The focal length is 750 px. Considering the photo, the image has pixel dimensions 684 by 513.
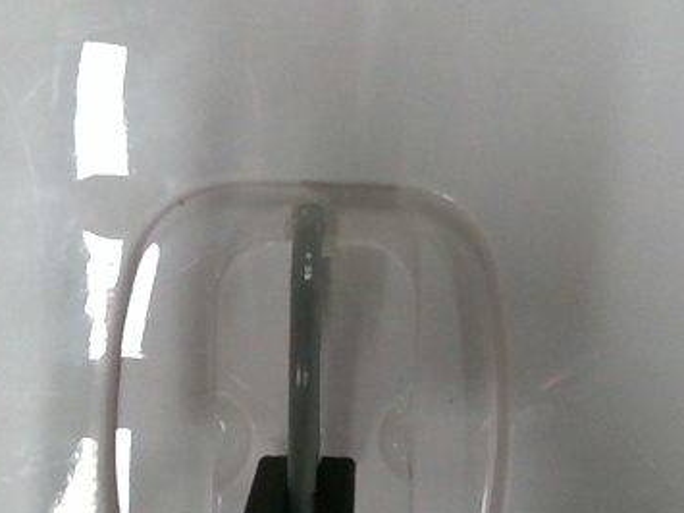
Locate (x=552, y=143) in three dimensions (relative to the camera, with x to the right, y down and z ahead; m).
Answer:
(0.054, -0.029, 0.189)

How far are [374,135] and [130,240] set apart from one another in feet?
0.21

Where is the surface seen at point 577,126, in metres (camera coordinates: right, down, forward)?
(0.060, -0.033, 0.189)

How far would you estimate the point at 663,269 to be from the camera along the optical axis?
193 millimetres

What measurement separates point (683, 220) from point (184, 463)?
14.2cm

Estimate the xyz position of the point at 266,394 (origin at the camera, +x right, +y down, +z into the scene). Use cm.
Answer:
(-1.9, 3.5, 19.0)

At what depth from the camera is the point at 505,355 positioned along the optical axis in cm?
19.5

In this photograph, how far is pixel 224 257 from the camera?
0.19 meters

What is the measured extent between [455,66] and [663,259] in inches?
2.90

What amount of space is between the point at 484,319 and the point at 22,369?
0.12 meters

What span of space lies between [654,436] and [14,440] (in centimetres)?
16.0

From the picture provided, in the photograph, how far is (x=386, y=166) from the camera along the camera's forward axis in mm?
187

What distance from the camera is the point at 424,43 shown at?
0.603ft

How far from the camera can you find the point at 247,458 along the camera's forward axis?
19.0 centimetres

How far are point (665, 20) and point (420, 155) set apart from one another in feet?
0.23

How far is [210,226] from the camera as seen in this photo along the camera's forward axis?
0.606ft

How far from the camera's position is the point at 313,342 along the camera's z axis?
167 mm

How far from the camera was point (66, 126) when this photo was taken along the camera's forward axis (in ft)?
0.58
